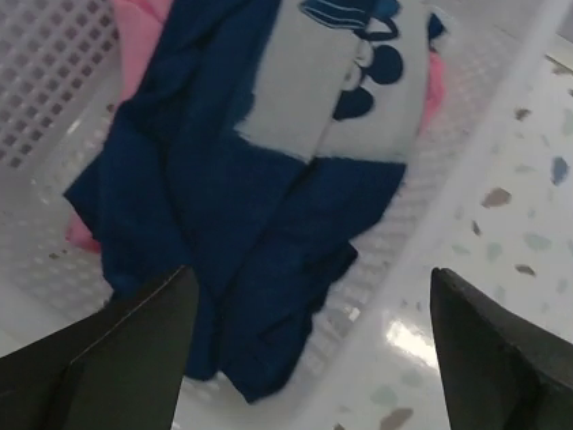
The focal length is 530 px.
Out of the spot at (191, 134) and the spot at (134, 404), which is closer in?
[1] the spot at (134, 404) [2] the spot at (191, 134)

[1] the spot at (134, 404)

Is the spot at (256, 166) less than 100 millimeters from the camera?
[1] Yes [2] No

[2] No

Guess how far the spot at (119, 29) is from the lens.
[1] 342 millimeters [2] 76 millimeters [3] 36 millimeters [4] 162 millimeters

[1] 342 millimeters

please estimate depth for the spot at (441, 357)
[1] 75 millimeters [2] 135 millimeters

[2] 135 millimeters

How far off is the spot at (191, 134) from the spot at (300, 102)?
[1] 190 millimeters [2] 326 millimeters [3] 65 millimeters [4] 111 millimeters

[3] 65 millimeters

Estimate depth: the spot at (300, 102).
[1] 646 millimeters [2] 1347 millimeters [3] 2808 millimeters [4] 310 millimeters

[4] 310 millimeters

